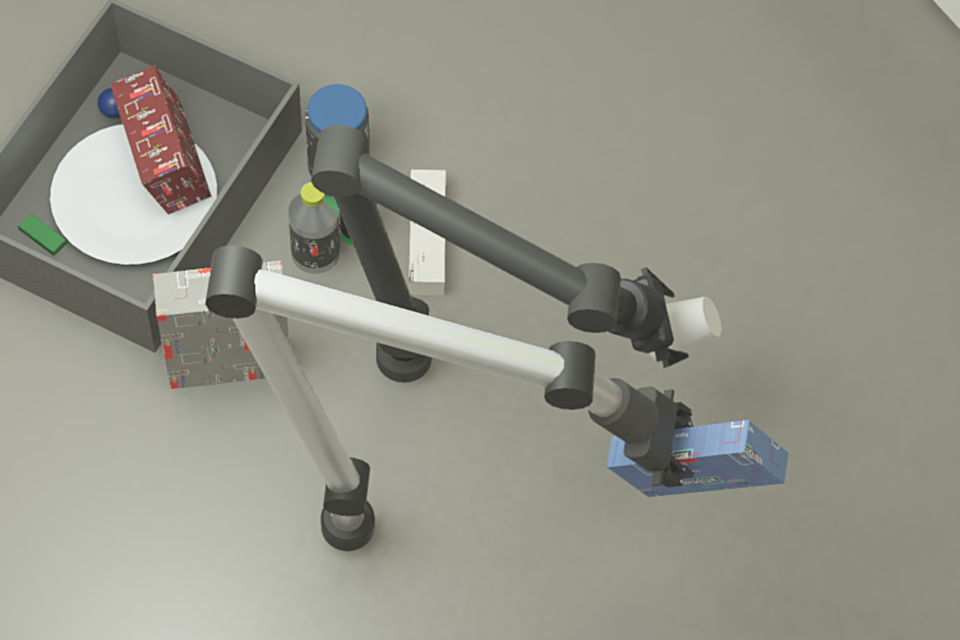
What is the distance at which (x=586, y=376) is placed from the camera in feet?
7.537

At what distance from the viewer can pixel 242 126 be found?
3033 mm

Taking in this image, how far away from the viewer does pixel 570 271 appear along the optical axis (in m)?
2.470

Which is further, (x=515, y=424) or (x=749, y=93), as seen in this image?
(x=749, y=93)

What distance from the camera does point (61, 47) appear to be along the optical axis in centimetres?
308.7

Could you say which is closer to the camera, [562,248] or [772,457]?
[772,457]

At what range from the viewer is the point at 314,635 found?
2.685 metres

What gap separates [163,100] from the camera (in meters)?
2.887

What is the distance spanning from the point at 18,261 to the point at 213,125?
36.6 centimetres

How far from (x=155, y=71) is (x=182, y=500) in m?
0.588

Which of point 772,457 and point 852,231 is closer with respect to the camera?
point 772,457

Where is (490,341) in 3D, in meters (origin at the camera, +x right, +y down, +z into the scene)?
(0.011, 0.023, 2.275)

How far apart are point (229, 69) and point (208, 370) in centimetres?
44.7

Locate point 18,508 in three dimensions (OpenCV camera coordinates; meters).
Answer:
(-0.590, 0.241, 2.748)

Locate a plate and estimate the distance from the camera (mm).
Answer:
(118, 203), 2960 mm

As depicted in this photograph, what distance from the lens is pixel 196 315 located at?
267.1 centimetres

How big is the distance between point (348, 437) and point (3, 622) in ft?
1.628

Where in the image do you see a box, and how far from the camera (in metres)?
(160, 140), 2.865 metres

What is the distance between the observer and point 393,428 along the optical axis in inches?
111.20
